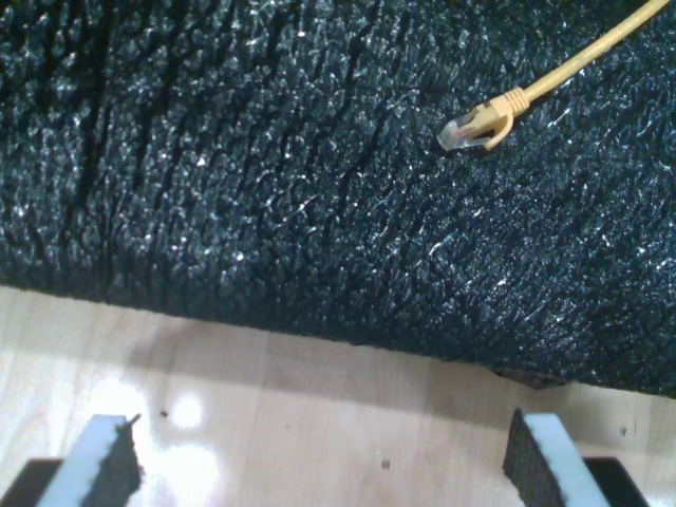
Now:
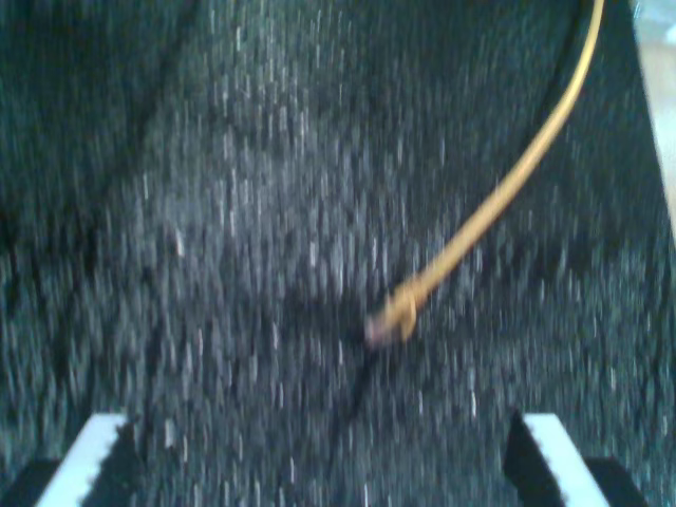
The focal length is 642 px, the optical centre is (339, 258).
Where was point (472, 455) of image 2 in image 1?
[529, 173]
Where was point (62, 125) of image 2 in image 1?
out of view
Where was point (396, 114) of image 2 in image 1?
out of view
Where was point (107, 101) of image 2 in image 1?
out of view
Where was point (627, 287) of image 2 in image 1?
out of view
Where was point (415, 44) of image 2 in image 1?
out of view
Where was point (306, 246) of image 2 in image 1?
out of view
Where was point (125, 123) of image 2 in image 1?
out of view
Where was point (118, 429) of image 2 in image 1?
on the gripper
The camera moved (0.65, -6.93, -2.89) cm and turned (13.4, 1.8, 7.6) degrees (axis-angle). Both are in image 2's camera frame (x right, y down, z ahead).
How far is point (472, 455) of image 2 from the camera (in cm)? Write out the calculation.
In image 1: (529, 173)
Lens distortion: small
Without the rotation = (529, 173) rotated by (-13.4, -1.8, -7.6) degrees = (503, 301)
Disparity in y = 301 - 455 = -154 px
Pixels from centre = 301 - 258 = 43 px
Depth = (focal length * move down - pixels from centre * move ahead) / disparity = (642 * (-6.93) - 43 * (-2.89)) / (-154) = (-4449.06 - (-124.27)) / (-154) = -4324.79 / (-154) = 28.1 cm
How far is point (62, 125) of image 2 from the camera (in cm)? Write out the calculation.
In image 1: out of view, so can't triangulate
Depth by eye: about 31.8 cm
